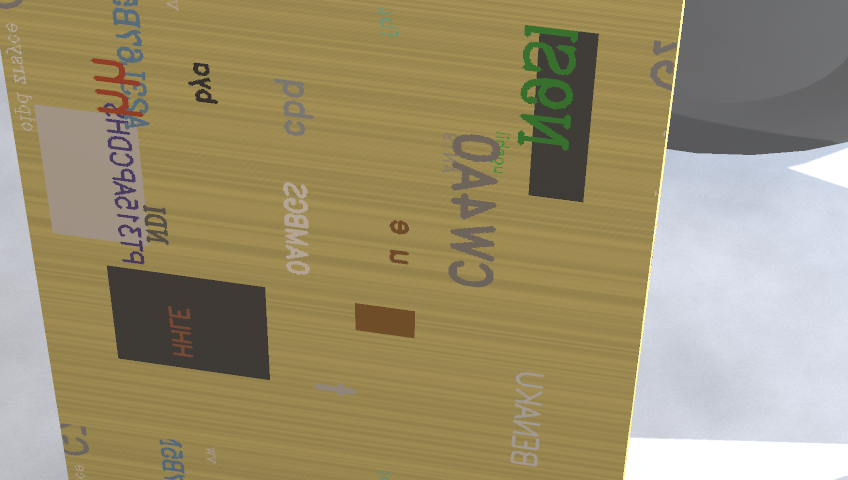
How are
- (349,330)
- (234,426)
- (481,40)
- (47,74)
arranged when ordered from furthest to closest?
(234,426) > (349,330) > (47,74) > (481,40)

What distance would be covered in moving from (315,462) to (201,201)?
0.366 ft

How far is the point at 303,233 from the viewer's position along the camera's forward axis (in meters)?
0.58

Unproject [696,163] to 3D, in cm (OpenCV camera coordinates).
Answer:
(11.6, -3.3, 84.8)

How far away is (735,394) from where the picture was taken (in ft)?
2.45

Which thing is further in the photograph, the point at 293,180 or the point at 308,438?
the point at 308,438

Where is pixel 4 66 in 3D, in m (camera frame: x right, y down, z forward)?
(-0.117, -0.048, 0.555)

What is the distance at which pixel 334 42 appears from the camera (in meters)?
0.53

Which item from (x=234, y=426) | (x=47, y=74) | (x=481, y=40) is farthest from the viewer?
(x=234, y=426)

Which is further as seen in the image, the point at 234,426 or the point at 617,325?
the point at 234,426

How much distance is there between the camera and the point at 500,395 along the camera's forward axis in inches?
23.91

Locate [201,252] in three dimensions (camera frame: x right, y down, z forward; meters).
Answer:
(-0.066, 0.004, 0.589)

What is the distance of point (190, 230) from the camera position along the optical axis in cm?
58.4

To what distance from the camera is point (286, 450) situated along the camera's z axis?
0.64 meters

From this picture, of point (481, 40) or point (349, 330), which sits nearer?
point (481, 40)

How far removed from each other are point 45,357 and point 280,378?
169 mm

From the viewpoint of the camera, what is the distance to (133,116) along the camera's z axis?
55.9 cm

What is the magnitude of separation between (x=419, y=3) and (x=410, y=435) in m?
0.17

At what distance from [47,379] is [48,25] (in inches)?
9.35

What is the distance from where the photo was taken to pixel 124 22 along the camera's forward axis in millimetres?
537

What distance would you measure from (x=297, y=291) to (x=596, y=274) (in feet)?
0.30

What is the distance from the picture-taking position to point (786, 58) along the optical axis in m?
0.90

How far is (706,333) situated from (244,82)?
0.29 m
